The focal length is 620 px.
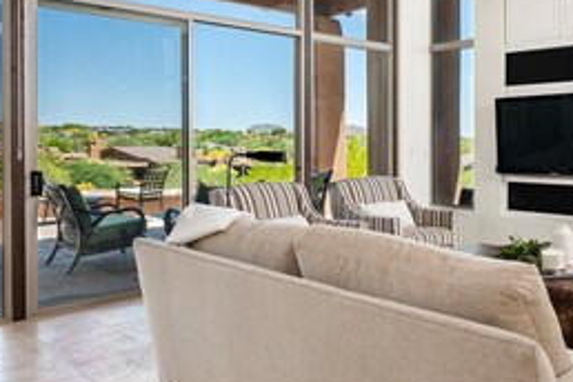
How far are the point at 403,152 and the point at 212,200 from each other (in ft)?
8.21

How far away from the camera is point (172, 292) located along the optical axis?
2.81 m

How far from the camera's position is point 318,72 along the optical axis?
241 inches

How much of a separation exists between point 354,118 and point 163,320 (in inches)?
157

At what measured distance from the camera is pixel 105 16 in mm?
4904

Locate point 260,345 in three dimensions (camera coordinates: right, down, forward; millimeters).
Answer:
(-61, 518, 2231)

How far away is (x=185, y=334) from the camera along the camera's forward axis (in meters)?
2.77

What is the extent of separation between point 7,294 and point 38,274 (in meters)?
0.23

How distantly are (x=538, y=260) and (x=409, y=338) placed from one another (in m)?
2.08

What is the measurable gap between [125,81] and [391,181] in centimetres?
239

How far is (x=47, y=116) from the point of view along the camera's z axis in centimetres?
470

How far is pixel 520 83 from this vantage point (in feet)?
18.8

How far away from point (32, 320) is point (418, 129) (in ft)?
13.2

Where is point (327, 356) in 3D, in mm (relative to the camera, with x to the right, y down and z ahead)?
(139, 485, 1894)

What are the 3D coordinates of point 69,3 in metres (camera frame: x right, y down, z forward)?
(-1.46, -1.34, 4.72)

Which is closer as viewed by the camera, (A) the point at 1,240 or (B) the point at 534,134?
(A) the point at 1,240

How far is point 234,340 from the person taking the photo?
7.88ft

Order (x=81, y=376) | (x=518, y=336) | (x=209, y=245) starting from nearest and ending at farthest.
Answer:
(x=518, y=336), (x=209, y=245), (x=81, y=376)

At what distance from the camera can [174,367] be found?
2951mm

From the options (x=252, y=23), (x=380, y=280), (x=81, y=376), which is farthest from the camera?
(x=252, y=23)

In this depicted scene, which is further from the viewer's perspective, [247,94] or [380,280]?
[247,94]

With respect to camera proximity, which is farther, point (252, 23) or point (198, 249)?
point (252, 23)

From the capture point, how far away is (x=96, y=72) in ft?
16.1
